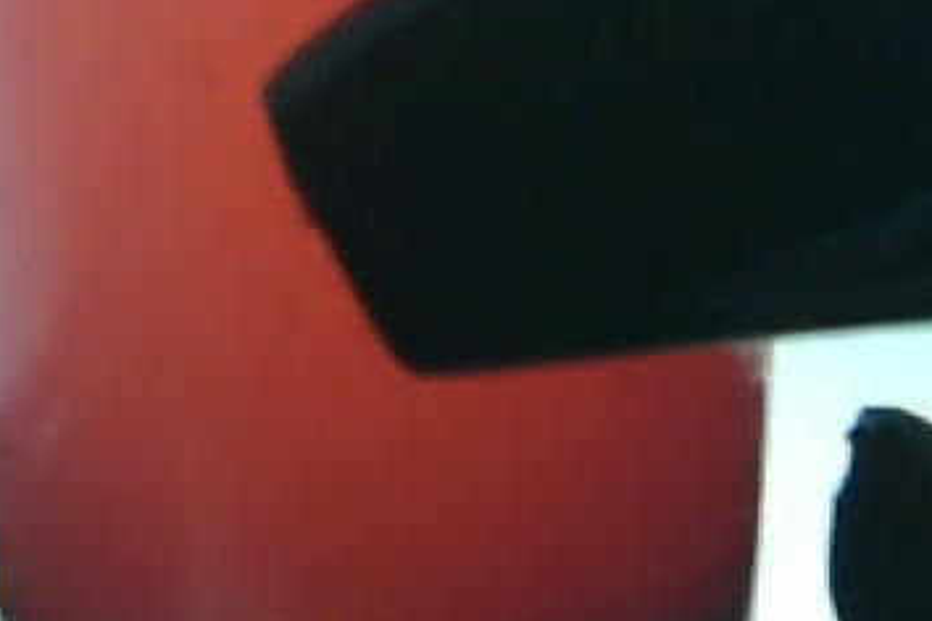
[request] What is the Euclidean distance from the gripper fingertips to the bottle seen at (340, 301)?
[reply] Estimated at 1.8 inches.
